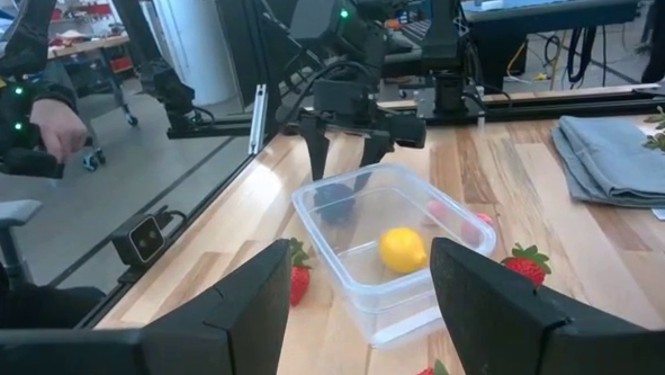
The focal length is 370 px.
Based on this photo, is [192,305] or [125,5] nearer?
[192,305]

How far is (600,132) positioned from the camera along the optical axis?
1.760 feet

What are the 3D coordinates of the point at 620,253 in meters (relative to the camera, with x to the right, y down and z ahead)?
(0.273, 0.063, 0.347)

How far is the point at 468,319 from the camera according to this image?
8.3 centimetres

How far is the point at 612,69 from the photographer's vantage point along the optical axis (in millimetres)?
3445

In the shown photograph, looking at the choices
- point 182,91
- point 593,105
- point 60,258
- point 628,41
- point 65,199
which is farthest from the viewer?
point 628,41

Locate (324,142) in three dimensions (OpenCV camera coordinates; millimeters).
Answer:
(-10, -56, 455)

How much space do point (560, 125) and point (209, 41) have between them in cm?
428.4

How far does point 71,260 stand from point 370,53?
2.226 m

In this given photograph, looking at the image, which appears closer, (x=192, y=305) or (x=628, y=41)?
(x=192, y=305)

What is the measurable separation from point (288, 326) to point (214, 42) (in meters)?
4.445

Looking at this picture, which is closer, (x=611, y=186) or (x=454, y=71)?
(x=611, y=186)

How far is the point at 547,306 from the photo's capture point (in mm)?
64

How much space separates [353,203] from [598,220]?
26.6 cm

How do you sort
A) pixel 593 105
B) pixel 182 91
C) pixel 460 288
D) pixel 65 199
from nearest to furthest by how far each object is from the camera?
1. pixel 460 288
2. pixel 593 105
3. pixel 182 91
4. pixel 65 199

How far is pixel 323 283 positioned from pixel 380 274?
2.27 inches

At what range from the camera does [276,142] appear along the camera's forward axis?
0.742 meters

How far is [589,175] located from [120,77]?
4999 millimetres

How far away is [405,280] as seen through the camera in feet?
0.772

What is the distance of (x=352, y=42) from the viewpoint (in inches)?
15.58

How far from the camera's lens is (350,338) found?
0.994ft

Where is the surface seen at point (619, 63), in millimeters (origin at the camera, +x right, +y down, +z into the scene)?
(2753, -1188, 3518)

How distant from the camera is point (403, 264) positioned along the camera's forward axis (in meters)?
0.341
